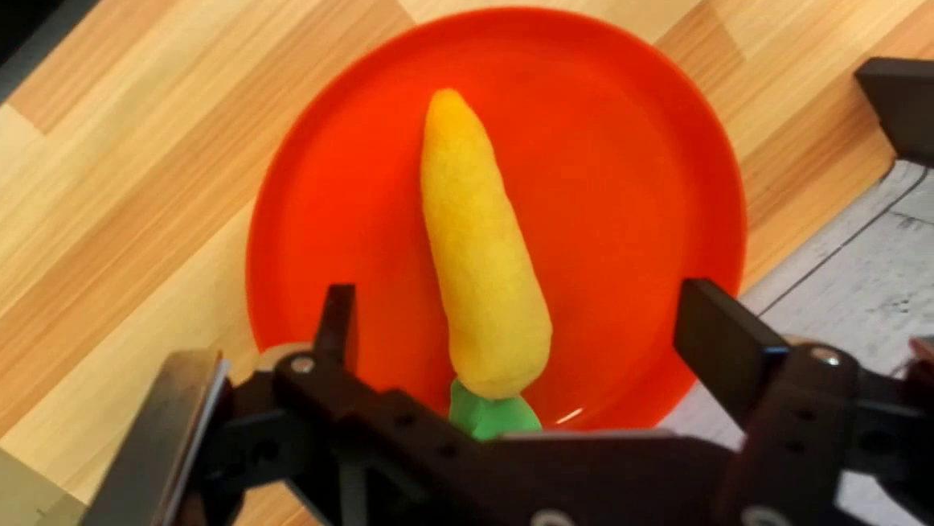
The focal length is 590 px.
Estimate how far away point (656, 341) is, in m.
0.247
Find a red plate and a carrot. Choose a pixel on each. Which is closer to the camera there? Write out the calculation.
Red plate: at (613, 171), depth ≈ 22.7 cm
Carrot: at (484, 244), depth ≈ 19.9 cm
Comparison: 19.9 < 22.7
Closer to the camera: carrot
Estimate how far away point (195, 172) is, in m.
0.212
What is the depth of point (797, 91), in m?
0.229
